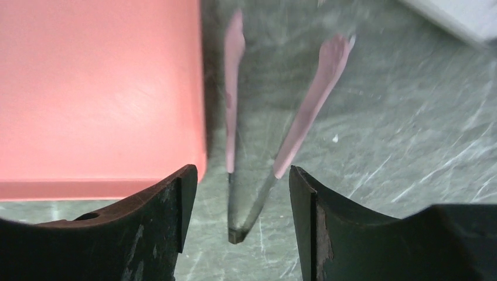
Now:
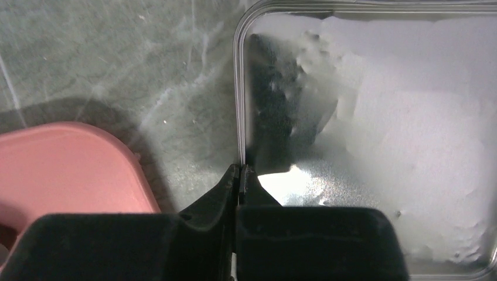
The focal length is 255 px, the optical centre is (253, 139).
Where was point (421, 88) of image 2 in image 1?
out of view
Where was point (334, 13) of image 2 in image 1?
out of view
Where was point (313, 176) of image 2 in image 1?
out of view
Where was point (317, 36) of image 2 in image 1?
out of view
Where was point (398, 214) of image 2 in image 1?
out of view
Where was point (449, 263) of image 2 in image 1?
out of view
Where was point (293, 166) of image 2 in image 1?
out of view
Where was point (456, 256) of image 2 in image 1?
out of view
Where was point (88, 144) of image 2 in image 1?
out of view
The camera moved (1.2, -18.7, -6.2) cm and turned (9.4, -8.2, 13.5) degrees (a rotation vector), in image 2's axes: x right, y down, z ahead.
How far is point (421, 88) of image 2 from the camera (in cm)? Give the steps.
In image 1: out of view, so can't triangulate
Estimated depth ≈ 14.1 cm
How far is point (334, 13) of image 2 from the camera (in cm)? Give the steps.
In image 1: out of view, so can't triangulate
Estimated depth ≈ 12.3 cm
